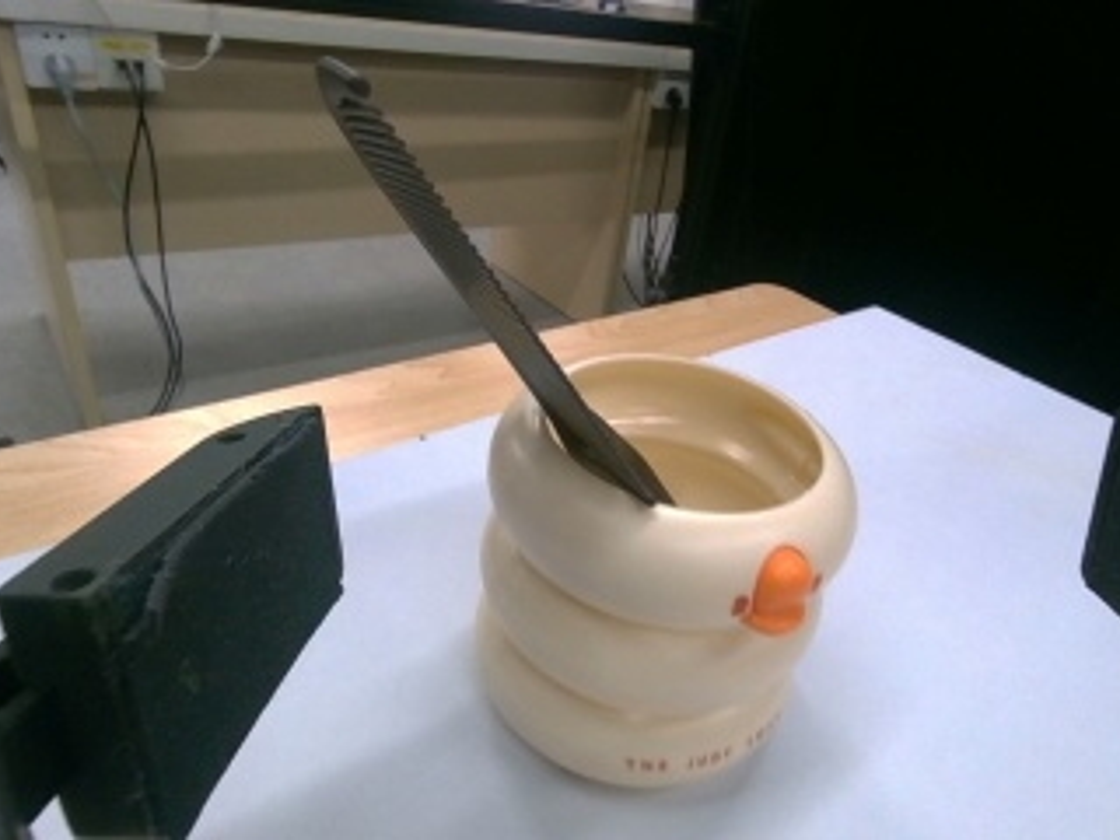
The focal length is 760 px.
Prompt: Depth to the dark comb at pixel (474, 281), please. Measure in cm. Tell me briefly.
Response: Somewhere near 15.1 cm.

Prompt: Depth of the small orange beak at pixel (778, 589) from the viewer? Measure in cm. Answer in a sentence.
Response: It's 17.7 cm away.

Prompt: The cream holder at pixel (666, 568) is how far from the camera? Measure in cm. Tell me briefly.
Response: Maybe 17.6 cm.

